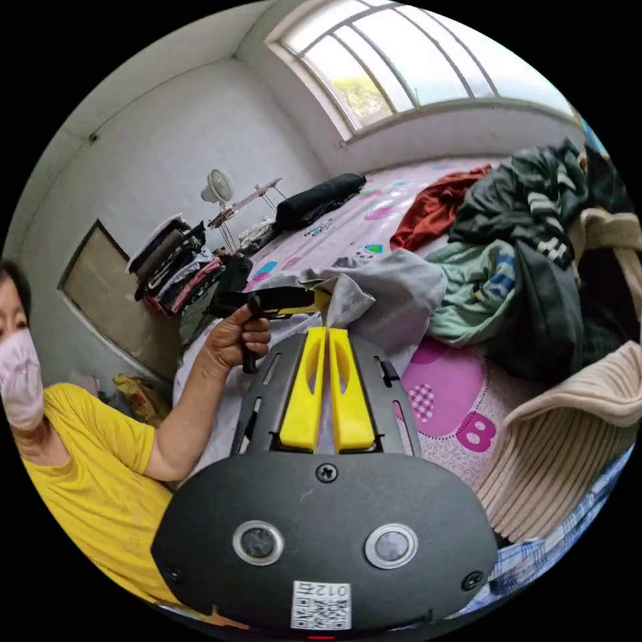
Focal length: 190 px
Are the camera and the point at x=485, y=385 separated by more than 300 mm? (yes/no)
Answer:
no
Are the camera and the point at x=323, y=166 separated by more than 1000 mm? (yes/no)
Answer:
yes
Are the camera and the point at x=355, y=476 separated by more than 30 mm? (yes/no)
Answer:
yes
Are the camera and the point at x=417, y=393 separated by more than 450 mm? (yes/no)
Answer:
no
Are the camera and the point at x=445, y=434 separated by more than 70 mm? (yes/no)
Answer:
yes
Are the camera and the point at x=227, y=180 separated by more than 2000 mm? (yes/no)
Answer:
no
Depth reading at the point at x=243, y=179?
Answer:
1445 mm
distance from the point at x=243, y=179 to the point at x=417, y=393?
Answer:
2199 mm
